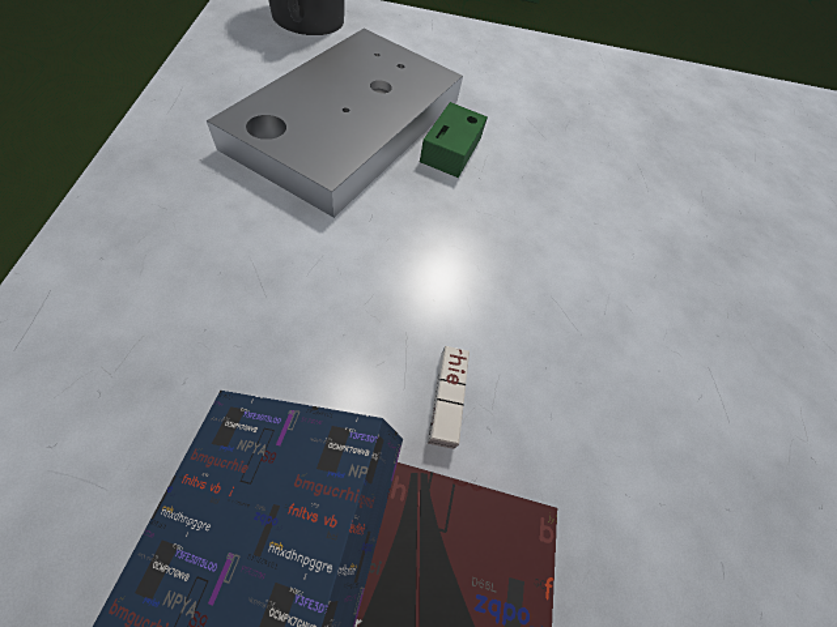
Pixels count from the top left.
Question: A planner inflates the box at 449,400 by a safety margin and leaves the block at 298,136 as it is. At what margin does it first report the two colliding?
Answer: roughly 13 cm

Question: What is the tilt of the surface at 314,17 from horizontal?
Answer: roughly 87°

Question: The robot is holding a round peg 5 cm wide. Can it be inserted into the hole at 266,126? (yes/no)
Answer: no

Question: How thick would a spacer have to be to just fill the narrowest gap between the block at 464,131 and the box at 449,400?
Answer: roughly 17 cm

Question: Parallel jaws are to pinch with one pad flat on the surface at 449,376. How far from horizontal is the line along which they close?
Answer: roughly 89°

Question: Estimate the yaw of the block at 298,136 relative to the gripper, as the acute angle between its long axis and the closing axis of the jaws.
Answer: roughly 60°

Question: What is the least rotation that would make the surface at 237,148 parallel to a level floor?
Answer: roughly 90°

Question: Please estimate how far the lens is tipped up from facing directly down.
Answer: roughly 30°

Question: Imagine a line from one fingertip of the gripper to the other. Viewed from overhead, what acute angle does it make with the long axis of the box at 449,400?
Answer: roughly 81°

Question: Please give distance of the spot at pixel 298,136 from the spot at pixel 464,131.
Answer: roughly 14 cm

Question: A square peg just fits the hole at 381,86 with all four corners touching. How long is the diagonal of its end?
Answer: roughly 2 cm

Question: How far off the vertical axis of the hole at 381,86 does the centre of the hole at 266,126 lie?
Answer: roughly 11 cm

